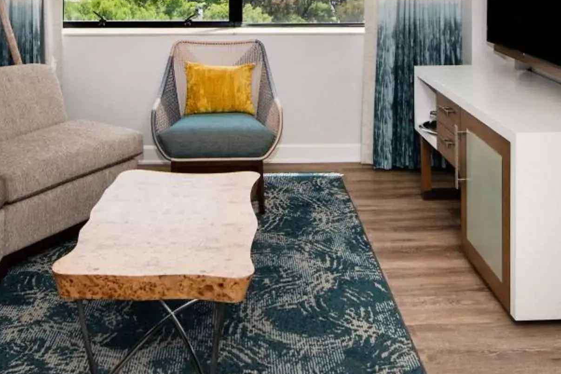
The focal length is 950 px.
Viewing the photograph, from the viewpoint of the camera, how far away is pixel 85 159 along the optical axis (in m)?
4.69

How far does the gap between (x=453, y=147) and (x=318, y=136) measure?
72.8 inches

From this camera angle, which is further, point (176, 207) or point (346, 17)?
point (346, 17)

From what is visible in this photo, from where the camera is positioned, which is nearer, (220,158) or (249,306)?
(249,306)

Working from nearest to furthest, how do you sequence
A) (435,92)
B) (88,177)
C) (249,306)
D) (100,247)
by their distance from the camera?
(100,247) < (249,306) < (88,177) < (435,92)

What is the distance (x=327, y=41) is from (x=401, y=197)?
1.35m

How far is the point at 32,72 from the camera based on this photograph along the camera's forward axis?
5249 millimetres

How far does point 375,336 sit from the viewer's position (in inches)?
144

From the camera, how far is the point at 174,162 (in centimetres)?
519

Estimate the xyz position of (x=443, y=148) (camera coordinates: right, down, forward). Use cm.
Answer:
(82, -21, 507)

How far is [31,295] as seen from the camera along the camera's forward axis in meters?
3.90

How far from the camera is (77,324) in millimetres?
3605

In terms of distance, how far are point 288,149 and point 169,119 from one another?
1.13 m

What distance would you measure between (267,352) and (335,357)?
0.24 meters

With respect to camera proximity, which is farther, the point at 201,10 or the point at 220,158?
the point at 201,10

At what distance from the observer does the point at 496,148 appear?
394 cm

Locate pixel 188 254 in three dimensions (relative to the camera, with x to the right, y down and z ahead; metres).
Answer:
(-0.31, 0.22, 3.20)

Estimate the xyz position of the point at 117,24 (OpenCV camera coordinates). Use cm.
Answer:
(-111, -111, 637)

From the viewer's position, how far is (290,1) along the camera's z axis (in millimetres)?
6532

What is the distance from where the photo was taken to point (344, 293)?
4.09 m

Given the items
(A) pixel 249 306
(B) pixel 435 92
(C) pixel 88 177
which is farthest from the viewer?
(B) pixel 435 92

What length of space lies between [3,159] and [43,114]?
0.89m

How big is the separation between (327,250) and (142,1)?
8.59 ft
